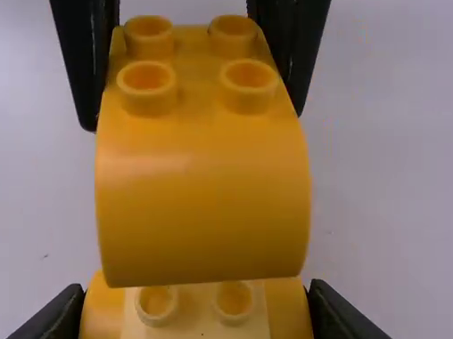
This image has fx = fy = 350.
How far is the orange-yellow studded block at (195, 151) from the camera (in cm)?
5.5
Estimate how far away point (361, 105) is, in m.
0.169
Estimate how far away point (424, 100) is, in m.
0.170
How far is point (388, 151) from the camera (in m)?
0.150
